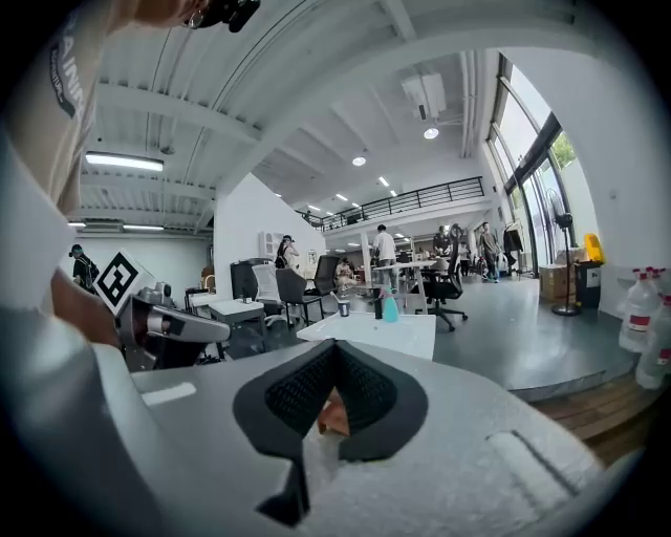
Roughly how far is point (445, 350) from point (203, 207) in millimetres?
5253

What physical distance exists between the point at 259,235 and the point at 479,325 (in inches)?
181.72

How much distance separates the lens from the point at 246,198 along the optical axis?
356.3cm

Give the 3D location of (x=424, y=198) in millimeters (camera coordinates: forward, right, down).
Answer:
(5497, 3480, -2667)

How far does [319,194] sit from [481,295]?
8.144m

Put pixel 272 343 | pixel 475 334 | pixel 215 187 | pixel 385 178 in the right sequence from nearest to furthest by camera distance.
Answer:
pixel 475 334, pixel 272 343, pixel 215 187, pixel 385 178

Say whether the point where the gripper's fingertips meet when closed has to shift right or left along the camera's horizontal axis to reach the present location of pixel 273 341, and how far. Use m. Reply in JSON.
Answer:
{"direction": "left", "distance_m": 0.707}

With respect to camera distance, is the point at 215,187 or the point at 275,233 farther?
the point at 275,233

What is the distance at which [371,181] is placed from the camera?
743.4 cm

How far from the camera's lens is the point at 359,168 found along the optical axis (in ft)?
22.740

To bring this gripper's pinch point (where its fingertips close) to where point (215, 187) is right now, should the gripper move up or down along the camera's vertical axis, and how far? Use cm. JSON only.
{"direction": "up", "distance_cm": 163.7}

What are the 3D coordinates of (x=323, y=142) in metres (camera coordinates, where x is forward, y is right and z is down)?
(5.258, -0.474, -4.857)

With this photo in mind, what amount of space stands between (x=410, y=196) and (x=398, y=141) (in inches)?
91.11

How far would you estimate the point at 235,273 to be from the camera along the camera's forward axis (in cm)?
249.0

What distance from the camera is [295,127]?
4.443 feet

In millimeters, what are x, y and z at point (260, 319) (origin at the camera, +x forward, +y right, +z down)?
(1429, -735, 519)

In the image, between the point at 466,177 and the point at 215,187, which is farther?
the point at 466,177

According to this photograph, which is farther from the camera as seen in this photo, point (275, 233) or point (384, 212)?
point (384, 212)

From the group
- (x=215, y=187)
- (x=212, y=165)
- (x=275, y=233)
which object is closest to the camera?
(x=212, y=165)

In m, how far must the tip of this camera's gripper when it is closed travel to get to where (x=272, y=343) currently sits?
1.835

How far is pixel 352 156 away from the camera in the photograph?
6295mm

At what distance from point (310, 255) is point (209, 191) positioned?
3.448 meters

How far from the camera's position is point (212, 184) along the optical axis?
2.434 metres

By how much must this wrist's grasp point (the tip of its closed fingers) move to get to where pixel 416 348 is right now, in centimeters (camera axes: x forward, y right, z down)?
(37.3, 28.8, 23.2)

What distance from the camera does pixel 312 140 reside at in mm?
5221

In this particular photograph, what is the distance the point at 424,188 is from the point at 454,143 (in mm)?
2210

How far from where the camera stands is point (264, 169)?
20.560ft
